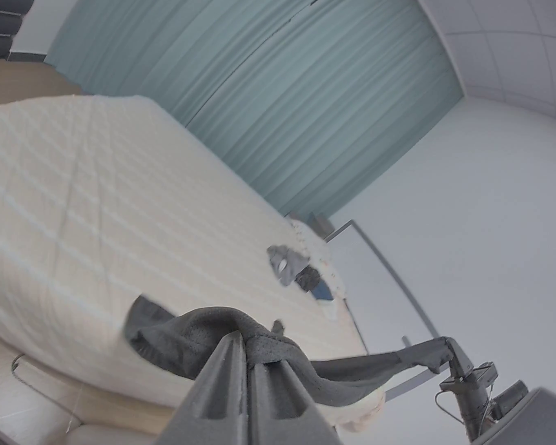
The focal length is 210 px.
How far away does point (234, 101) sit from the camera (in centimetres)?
157.2

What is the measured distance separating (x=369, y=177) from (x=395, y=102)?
812mm

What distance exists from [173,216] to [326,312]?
921 mm

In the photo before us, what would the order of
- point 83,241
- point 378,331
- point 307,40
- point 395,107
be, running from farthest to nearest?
point 395,107
point 307,40
point 378,331
point 83,241

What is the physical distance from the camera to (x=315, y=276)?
1.112 meters

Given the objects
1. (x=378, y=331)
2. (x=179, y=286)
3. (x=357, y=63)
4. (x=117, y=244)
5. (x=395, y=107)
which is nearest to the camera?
(x=117, y=244)

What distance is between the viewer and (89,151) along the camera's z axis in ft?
1.443

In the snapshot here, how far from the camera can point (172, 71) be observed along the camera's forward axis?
134.1 cm

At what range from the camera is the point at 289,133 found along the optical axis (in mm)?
1803

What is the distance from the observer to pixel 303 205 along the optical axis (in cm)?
220.4

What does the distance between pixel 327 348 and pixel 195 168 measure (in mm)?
1073

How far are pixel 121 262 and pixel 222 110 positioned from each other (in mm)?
1603

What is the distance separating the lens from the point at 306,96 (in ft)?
5.454

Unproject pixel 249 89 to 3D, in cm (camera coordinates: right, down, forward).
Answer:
(-20.1, -108.6, 154.9)

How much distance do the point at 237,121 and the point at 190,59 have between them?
25.16 inches

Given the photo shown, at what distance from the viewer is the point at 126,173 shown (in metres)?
0.532

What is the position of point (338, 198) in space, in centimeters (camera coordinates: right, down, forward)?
(65.0, -25.2, 224.3)

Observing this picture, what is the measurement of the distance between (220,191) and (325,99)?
1327 millimetres

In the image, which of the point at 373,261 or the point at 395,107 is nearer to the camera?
the point at 373,261

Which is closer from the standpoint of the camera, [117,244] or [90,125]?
[117,244]

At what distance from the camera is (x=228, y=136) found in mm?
1708

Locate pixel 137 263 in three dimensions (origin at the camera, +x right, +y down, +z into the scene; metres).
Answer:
(-0.301, 0.088, 0.389)
